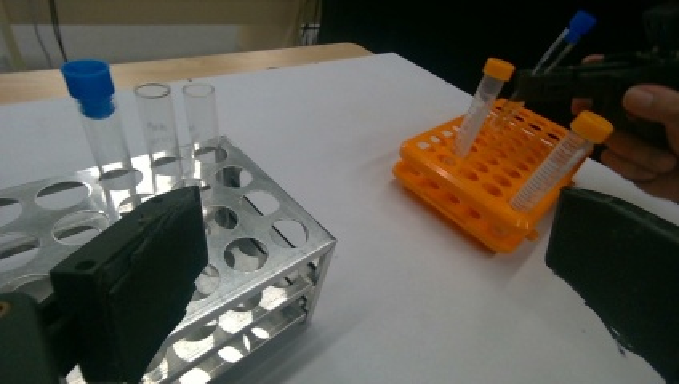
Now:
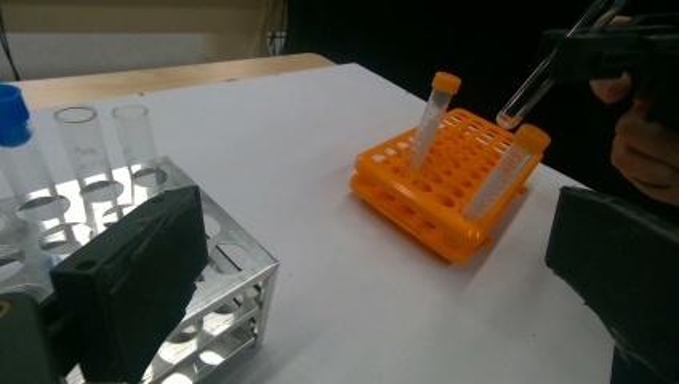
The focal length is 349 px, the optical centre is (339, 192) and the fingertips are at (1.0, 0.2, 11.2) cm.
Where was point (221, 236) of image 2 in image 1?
[281, 211]
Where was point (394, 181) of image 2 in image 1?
[440, 168]
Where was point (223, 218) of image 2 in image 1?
[281, 195]
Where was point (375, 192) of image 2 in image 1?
[419, 180]
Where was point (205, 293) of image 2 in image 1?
[270, 264]
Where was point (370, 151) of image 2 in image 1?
[415, 138]
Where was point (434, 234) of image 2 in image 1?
[479, 223]
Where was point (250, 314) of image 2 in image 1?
[301, 292]
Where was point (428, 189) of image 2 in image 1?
[474, 178]
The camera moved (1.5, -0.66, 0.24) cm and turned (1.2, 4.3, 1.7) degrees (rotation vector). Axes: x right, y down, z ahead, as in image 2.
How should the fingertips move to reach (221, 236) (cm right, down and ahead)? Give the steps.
Match in image 1: (281, 211)
Lens distortion: small
Corrected for the turn = (281, 211) rotated by (-1.2, -4.3, -1.7) degrees = (254, 221)
Disparity in x = 254 - 221 = 33 px
Pixels from centre = 254 - 339 = -85 px
Depth = (focal length * move right - pixels from centre * move ahead) / disparity = (349 * 1.5 - (-85) * 0.24) / 33 = (523.5 - (-20.4)) / 33 = 543.9 / 33 = 16.5 cm
Right of the camera = (x - centre x) * depth / focal length = (221 - 339) * 16.5 / 349 = -5.6 cm
Down from the camera = (y - centre y) * depth / focal length = (236 - 192) * 16.5 / 349 = 2.1 cm
From the fingertips = (right, down, depth) - fingertips = (-5.6, 2.1, 16.5) - (1.0, 0.2, 11.2) = (-6.6, 1.9, 5.3) cm
Would the fingertips close on that exact spot? no
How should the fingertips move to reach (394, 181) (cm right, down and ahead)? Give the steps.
Match in image 1: (440, 168)
Lens distortion: small
Corrected for the turn = (440, 168) rotated by (-1.2, -4.3, -1.7) degrees = (411, 173)
Disparity in x = 411 - 394 = 17 px
Pixels from centre = 411 - 339 = 72 px
Depth = (focal length * move right - pixels from centre * move ahead) / disparity = (349 * 1.5 - 72 * 0.24) / 17 = (523.5 - 17.28) / 17 = 506.22 / 17 = 29.8 cm
Right of the camera = (x - centre x) * depth / focal length = (394 - 339) * 29.8 / 349 = 4.7 cm
Down from the camera = (y - centre y) * depth / focal length = (181 - 192) * 29.8 / 349 = -0.9 cm
From the fingertips = (right, down, depth) - fingertips = (4.7, -0.9, 29.8) - (1.0, 0.2, 11.2) = (3.7, -1.1, 18.6) cm
Would the fingertips close on that exact spot? no
